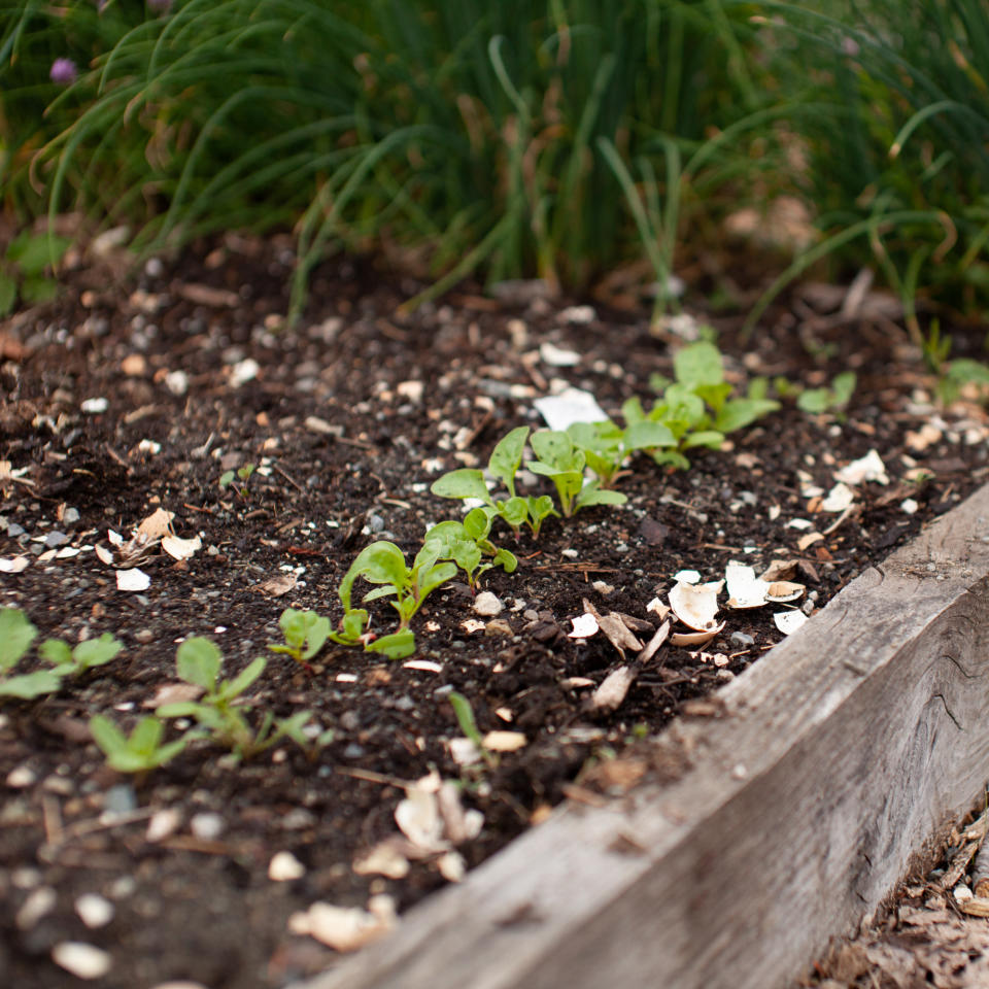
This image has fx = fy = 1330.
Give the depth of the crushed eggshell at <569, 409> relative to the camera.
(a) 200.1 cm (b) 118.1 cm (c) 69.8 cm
(c) 69.8 cm
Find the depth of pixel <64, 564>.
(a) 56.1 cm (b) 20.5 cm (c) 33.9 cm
(a) 56.1 cm
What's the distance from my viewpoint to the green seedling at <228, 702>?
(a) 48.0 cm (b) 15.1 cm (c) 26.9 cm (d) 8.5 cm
(a) 48.0 cm
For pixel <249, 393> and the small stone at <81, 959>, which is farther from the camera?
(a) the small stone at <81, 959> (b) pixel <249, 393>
(b) pixel <249, 393>
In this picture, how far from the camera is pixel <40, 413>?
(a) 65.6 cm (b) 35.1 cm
(a) 65.6 cm
